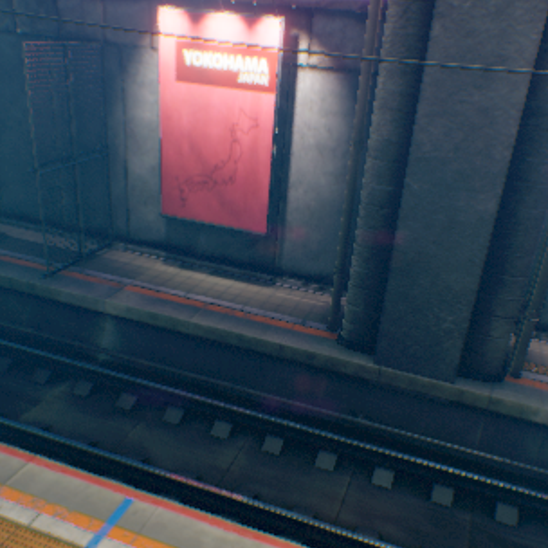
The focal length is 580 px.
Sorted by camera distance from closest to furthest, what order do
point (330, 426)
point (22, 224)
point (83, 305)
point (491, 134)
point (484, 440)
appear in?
point (491, 134), point (484, 440), point (330, 426), point (83, 305), point (22, 224)

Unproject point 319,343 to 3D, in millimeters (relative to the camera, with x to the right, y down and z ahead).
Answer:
(931, 1414, 11410)

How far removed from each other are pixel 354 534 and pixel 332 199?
7.18 metres

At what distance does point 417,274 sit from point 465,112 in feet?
8.94

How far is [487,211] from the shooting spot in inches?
360

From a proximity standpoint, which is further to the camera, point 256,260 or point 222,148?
point 256,260

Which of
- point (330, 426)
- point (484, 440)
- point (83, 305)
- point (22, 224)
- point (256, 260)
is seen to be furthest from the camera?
point (22, 224)

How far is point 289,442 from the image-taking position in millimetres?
10431

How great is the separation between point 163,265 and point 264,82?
5135 millimetres

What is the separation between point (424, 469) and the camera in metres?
9.72

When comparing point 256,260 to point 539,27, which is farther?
point 256,260

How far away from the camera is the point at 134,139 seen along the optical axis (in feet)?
46.3

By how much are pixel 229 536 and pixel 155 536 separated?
89 cm

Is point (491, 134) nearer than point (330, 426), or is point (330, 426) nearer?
point (491, 134)

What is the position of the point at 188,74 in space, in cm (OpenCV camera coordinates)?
(-176, -410, 1231)

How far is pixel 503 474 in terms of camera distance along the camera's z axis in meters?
10.2

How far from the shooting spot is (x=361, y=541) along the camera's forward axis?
8062 millimetres

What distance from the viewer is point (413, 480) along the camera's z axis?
9.73 metres

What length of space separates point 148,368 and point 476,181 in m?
7.55

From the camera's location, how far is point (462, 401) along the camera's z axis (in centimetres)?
1038

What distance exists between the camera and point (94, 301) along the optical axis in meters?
12.6

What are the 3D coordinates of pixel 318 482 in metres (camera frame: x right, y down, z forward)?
(0.76, 3.54, 9.54)

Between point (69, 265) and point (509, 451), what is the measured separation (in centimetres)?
1030
